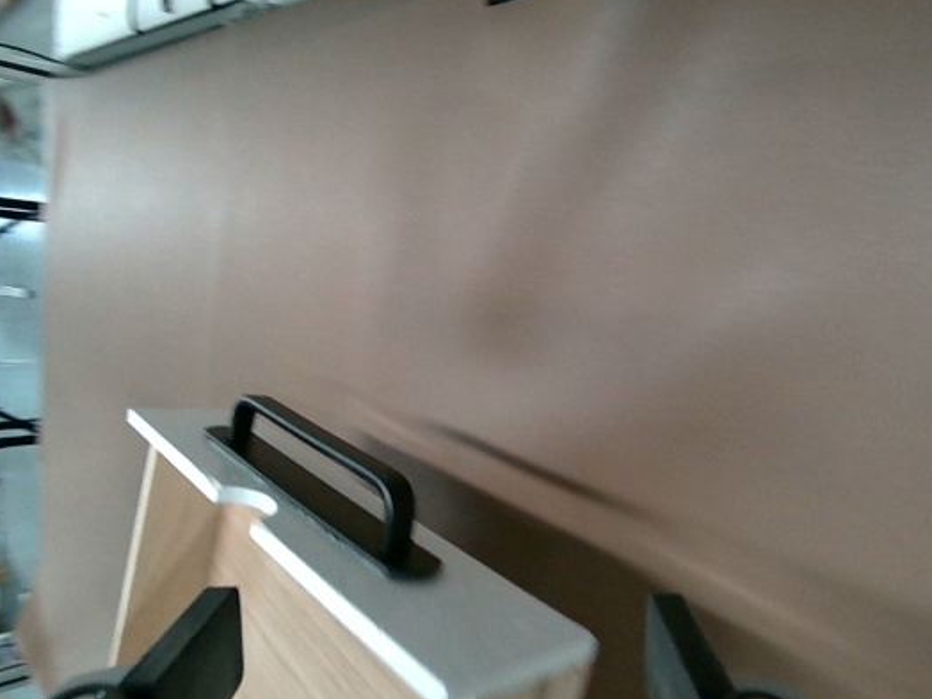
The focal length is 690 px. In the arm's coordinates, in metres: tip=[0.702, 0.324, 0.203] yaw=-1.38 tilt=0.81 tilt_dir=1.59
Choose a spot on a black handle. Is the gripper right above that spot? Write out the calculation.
Black handle: at (390, 484)
Going straight down, the gripper lands at: (791, 488)
Error right in the picture ≈ -0.117 m
Error up in the picture ≈ 0.006 m
Picture right, in the arm's axes = (cos(yaw), sin(yaw)) = (cos(-1.38), sin(-1.38)) = (0.190, -0.982)
Picture up, in the arm's axes = (-sin(yaw), cos(yaw)) = (0.982, 0.190)
Move = error right * picture right + error up * picture up = -0.117 * (0.190, -0.982) + 0.006 * (0.982, 0.190) = (-0.016, 0.116) m
Target = tip + move = (0.702, 0.324) + (-0.016, 0.116) = (0.686, 0.440) m
Distance to move = sqrt((-0.016)^2 + 0.116^2) = 0.117 m
Lined up (within 0.02 m)? 0.117 >= 0.02, so no
